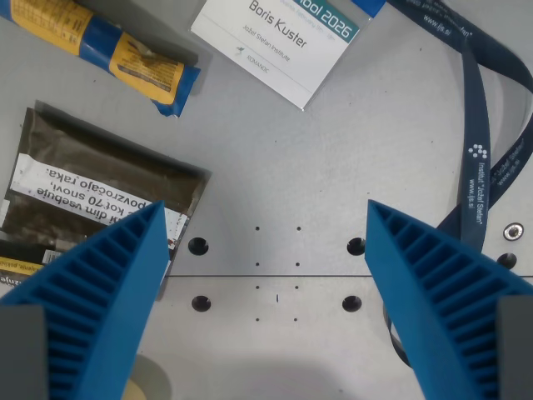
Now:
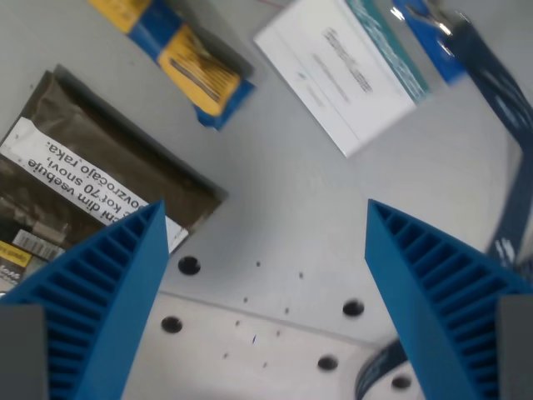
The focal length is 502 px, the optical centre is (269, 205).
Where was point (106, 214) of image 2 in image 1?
[113, 219]
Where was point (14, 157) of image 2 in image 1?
[24, 189]
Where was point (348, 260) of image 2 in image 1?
[337, 203]
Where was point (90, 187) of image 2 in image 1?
[93, 198]
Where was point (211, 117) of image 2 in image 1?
[168, 106]
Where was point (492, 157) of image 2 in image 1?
[436, 71]
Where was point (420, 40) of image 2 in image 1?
out of view
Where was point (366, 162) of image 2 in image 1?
[323, 109]
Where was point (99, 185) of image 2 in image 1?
[100, 195]
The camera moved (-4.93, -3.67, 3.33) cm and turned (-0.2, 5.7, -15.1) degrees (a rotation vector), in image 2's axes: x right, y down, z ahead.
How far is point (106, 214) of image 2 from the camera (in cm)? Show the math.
Match in image 1: (113, 219)
Lens distortion: small
Corrected for the turn = (113, 219) rotated by (0.2, -5.7, 15.1) degrees = (59, 168)
Shift in x = 59 - 106 = -47 px
Pixels from centre = 59 - 269 = -210 px
Depth = (focal length * move right - pixels from centre * move ahead) / shift = (502 * (-4.93) - (-210) * 3.33) / (-47) = (-2474.86 - (-699.3)) / (-47) = -1775.56 / (-47) = 37.8 cm
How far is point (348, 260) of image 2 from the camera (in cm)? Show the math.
Match in image 1: (337, 203)
Lens distortion: small
Corrected for the turn = (337, 203) rotated by (0.2, -5.7, 15.1) degrees = (286, 212)
Shift in x = 286 - 348 = -62 px
Pixels from centre = 286 - 269 = 17 px
Depth = (focal length * move right - pixels from centre * move ahead) / shift = (502 * (-4.93) - 17 * 3.33) / (-62) = (-2474.86 - 56.61) / (-62) = -2531.47 / (-62) = 40.8 cm
